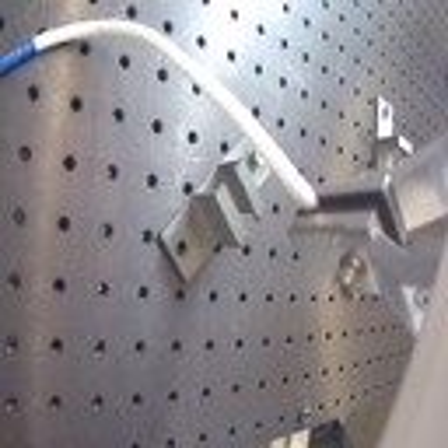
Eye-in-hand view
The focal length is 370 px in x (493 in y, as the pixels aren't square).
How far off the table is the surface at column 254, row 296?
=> It's 0.0 cm up.
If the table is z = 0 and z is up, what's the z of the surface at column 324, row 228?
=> It's 12.1 cm up.
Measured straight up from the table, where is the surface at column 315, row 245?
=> Its height is 11.4 cm.
